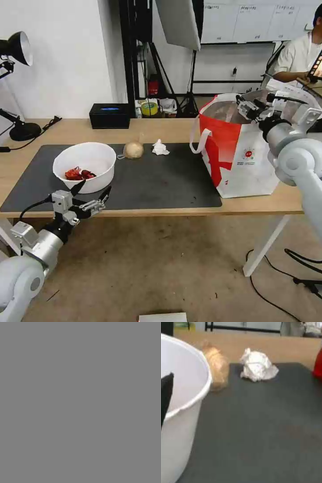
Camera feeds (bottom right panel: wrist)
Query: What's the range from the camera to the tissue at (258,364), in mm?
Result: ~504 mm
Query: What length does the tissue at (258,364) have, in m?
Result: ~0.092 m
